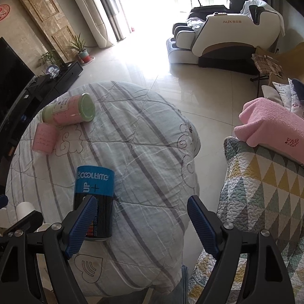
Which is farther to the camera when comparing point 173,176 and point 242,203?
point 242,203

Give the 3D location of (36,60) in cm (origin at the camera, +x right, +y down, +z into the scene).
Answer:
(-151.4, -128.9, 117.3)

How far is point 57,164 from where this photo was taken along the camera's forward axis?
0.916 ft

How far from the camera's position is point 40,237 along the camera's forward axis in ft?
0.19

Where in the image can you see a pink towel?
[281, 133]

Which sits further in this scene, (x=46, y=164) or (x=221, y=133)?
(x=221, y=133)

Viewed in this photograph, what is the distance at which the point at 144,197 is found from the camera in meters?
0.23

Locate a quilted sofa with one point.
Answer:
[267, 194]

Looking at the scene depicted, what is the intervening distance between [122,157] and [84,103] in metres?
0.15

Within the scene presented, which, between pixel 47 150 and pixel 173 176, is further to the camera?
pixel 47 150

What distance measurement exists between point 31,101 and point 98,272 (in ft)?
6.07

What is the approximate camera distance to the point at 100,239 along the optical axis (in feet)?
0.58

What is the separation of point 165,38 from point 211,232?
2.58 metres

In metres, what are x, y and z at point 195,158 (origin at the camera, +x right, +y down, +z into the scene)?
(0.307, 0.042, 0.979)

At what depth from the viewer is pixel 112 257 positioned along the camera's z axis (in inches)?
7.38

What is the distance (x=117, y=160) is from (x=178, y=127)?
0.13 metres

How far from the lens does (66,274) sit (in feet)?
0.12

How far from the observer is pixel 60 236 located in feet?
0.20

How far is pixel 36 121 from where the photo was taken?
1.187 feet
